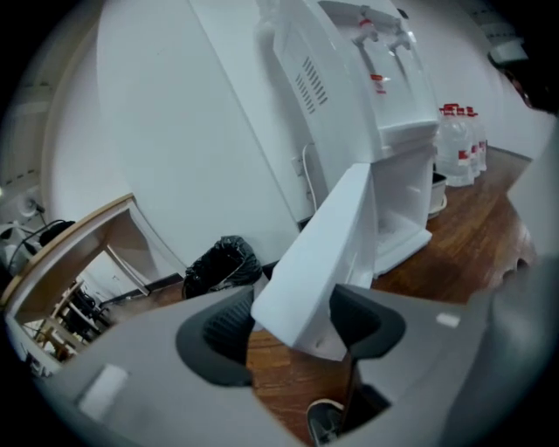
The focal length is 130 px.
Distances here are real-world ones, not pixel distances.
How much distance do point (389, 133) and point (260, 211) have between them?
1.218 ft

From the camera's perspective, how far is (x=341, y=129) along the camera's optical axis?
229 millimetres

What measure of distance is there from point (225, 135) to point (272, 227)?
308 mm

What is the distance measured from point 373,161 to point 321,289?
0.774 ft

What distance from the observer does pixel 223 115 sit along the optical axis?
0.896ft

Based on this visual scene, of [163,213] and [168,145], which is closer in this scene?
[168,145]

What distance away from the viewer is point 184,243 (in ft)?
1.44

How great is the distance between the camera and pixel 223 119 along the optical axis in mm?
277

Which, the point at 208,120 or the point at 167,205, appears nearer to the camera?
the point at 208,120

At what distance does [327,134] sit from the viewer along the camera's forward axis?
292 millimetres

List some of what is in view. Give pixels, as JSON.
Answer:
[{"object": "door", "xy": [323, 253]}]

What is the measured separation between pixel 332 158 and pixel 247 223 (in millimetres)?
323

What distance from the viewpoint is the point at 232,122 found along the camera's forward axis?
0.28m

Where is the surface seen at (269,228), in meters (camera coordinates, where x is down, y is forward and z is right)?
(0.024, 0.435, -0.038)

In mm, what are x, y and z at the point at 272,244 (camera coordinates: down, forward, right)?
(82, 462, -28)

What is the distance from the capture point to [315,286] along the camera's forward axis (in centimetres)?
8.1

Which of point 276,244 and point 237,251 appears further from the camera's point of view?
point 276,244

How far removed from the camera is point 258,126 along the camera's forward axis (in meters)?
0.50
